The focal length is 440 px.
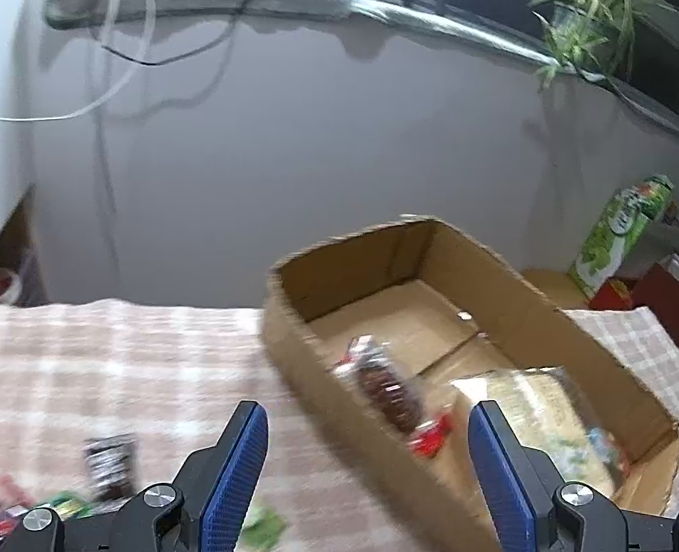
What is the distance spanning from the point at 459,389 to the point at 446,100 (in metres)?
0.52

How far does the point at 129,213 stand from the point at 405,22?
1.678 feet

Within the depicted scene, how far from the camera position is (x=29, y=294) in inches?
25.15

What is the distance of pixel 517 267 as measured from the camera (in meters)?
0.90

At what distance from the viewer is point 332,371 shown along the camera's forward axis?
0.20 meters

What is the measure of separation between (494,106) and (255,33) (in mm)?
386

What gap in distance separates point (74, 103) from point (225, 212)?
0.30 metres

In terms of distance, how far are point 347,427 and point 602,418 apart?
195mm

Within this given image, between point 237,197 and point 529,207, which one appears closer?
point 237,197

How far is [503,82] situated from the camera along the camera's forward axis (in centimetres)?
61.3

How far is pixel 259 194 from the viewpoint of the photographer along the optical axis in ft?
2.23

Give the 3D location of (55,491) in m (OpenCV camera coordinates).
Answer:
(-0.152, 0.109, 0.174)

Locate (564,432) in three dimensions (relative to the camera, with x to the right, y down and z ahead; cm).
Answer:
(13.4, 9.3, 22.6)

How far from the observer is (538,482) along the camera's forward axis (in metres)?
0.07

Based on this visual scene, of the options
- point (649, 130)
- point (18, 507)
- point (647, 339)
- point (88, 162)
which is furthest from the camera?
point (649, 130)

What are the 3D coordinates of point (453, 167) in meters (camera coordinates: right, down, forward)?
(0.189, -0.185, 0.707)

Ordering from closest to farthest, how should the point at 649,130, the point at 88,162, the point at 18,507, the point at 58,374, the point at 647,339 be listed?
the point at 18,507 → the point at 58,374 → the point at 647,339 → the point at 88,162 → the point at 649,130

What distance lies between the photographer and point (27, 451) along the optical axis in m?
0.18

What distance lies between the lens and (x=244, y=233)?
0.72 m

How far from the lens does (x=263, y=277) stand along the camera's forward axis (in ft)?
2.59

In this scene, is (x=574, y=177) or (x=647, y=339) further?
(x=574, y=177)

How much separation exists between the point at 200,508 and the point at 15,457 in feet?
0.65

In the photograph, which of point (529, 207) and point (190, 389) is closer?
point (190, 389)
